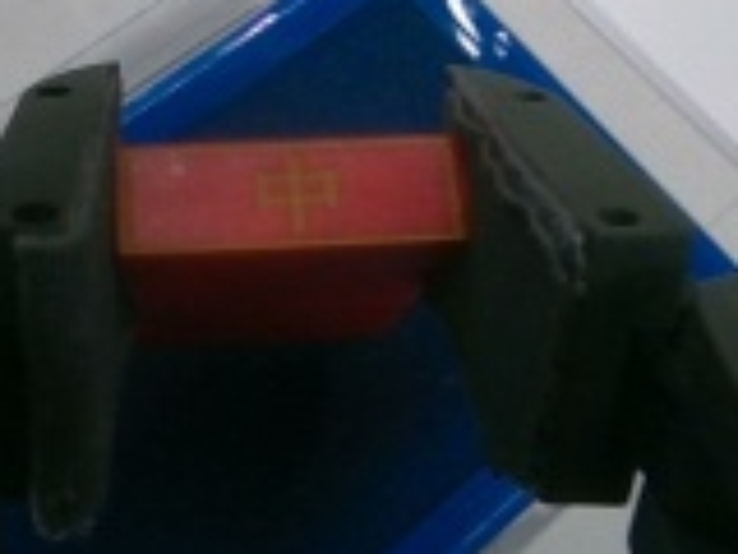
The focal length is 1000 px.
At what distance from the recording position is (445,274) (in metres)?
0.11

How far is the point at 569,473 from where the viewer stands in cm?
9.3

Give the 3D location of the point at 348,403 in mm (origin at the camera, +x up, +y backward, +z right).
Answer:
(-18, -144, -3)

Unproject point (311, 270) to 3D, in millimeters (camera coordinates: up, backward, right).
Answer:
(1, -104, -6)

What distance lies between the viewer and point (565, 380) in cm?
8.8

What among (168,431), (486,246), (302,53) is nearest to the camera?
(486,246)

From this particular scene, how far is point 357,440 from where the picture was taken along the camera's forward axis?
0.470ft

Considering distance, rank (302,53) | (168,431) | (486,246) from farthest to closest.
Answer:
(302,53)
(168,431)
(486,246)

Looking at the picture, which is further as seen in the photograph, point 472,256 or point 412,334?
point 412,334

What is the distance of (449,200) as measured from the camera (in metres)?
0.10

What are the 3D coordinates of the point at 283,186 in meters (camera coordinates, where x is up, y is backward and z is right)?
(0.009, -0.100, -0.009)

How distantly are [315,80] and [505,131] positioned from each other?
2.62 inches

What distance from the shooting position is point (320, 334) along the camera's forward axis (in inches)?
4.95

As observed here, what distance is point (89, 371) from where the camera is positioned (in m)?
0.08

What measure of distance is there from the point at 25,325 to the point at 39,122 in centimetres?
2.6

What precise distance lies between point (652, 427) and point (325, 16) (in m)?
0.10

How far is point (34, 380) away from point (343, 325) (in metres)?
0.05

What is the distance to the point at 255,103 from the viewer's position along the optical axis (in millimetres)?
155

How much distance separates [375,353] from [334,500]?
22 millimetres

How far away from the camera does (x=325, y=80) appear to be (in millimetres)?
158

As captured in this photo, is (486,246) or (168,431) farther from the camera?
(168,431)

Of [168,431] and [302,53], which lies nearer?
[168,431]
